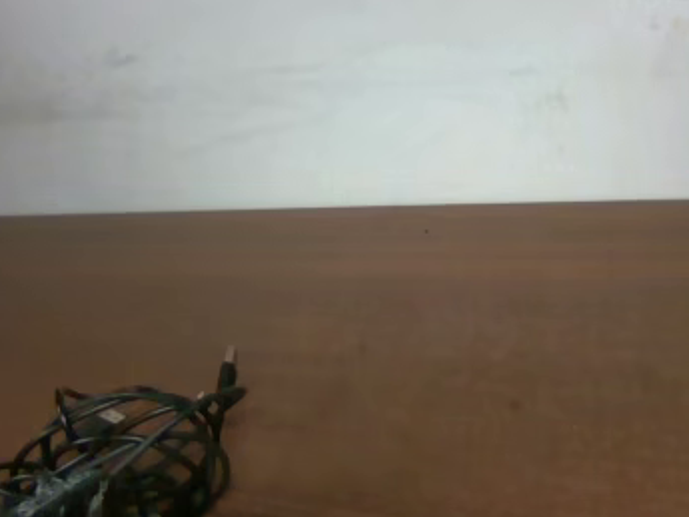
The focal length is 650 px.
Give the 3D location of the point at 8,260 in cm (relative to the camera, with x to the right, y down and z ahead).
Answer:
(-35.2, 0.3, 74.7)

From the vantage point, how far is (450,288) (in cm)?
50.0

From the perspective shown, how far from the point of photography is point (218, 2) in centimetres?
64.9

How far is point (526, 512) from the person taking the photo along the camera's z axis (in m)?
0.298

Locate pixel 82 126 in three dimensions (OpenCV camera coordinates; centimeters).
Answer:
(-29.1, -14.9, 78.8)

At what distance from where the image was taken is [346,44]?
2.028 ft

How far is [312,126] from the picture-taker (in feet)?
2.210

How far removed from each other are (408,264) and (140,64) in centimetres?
37.4

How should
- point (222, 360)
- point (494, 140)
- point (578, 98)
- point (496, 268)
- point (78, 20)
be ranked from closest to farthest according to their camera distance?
1. point (222, 360)
2. point (496, 268)
3. point (578, 98)
4. point (494, 140)
5. point (78, 20)

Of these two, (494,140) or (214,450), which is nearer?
(214,450)

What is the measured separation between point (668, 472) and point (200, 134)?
584 mm

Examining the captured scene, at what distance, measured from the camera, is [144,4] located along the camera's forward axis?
2.239 ft

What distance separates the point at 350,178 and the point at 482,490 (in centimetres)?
42.3

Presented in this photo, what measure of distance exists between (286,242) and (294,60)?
177mm

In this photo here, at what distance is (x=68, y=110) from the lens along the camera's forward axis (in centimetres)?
78.5

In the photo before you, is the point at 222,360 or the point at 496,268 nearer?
the point at 222,360

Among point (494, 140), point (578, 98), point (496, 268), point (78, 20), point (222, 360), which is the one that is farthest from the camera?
point (78, 20)

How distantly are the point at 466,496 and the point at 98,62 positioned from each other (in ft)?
2.034

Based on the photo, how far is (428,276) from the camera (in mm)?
524

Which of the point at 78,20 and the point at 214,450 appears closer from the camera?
the point at 214,450

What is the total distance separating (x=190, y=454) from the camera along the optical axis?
0.393 m

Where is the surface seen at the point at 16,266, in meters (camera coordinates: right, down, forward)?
(-0.336, 0.009, 0.730)

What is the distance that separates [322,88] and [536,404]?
0.404m
